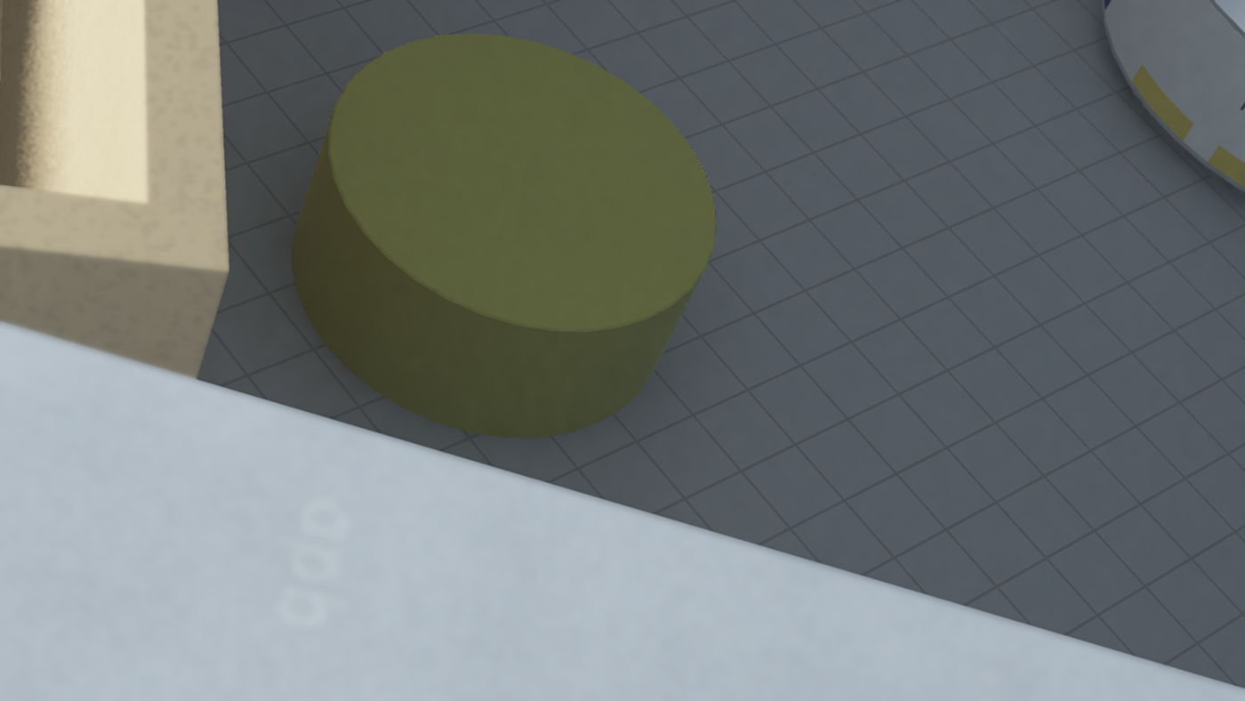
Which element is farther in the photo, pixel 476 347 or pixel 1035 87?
pixel 1035 87

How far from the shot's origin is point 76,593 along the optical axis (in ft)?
0.502

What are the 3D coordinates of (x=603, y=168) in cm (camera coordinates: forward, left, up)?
(38.7, 0.3, 2.7)

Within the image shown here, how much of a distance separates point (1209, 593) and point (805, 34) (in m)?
0.127

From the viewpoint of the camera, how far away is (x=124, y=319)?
8.88 inches

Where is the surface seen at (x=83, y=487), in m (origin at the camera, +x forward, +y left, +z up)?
(0.158, 0.033, -0.008)

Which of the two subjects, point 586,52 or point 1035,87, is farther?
point 1035,87

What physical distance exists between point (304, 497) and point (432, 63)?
234mm

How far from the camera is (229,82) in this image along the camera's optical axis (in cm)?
41.1

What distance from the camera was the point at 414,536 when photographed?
164 mm

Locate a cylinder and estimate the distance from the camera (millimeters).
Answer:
(501, 235), 371 millimeters

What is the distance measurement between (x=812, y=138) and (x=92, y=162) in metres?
0.200

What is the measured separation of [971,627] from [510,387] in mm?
203

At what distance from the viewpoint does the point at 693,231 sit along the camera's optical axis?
1.261ft

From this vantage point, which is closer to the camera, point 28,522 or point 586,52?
point 28,522

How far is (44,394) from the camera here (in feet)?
0.531

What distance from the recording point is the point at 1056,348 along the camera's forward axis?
0.431 m

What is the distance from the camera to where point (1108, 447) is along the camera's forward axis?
0.420m
